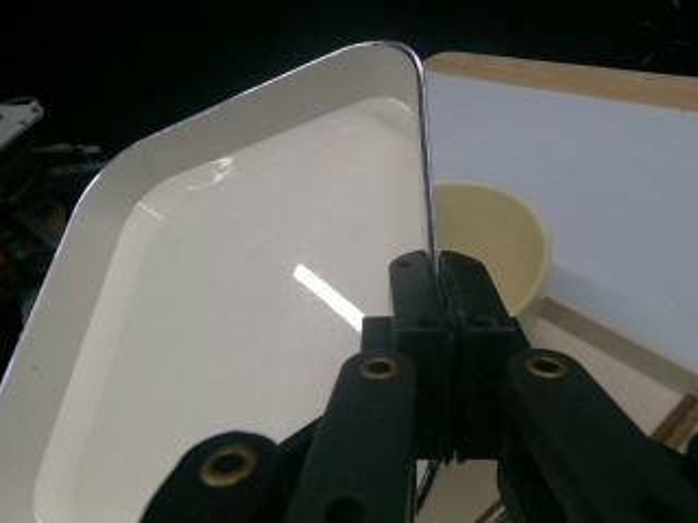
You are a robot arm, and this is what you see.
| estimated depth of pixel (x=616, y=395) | 202 millimetres |
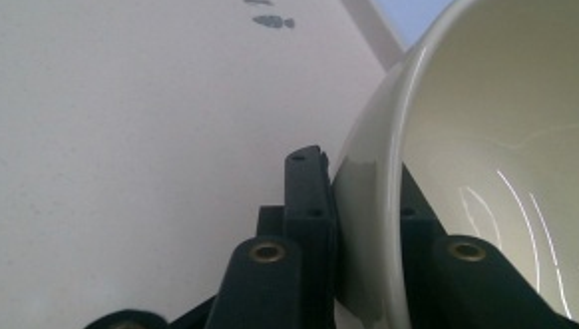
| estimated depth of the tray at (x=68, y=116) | 166 millimetres |
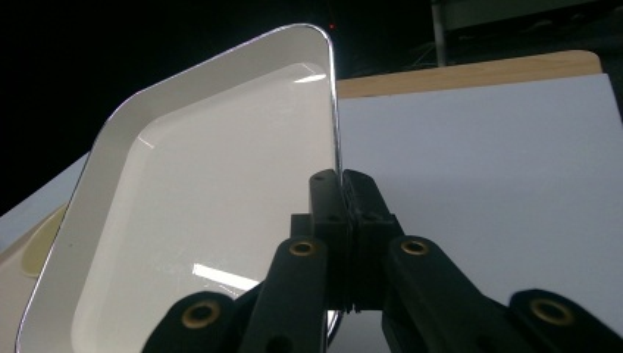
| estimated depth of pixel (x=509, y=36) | 1721 millimetres |
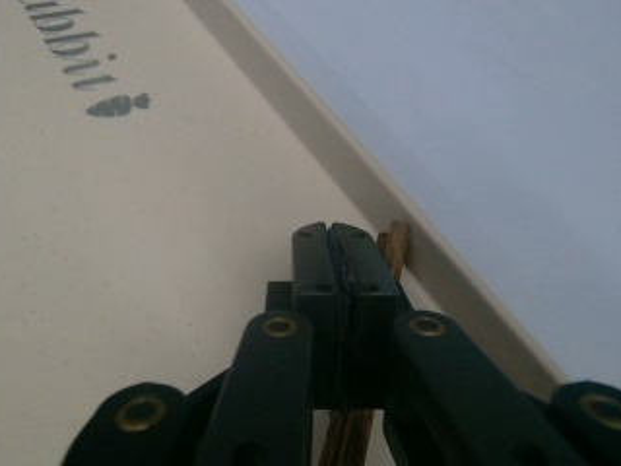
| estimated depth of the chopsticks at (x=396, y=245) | 112 millimetres |
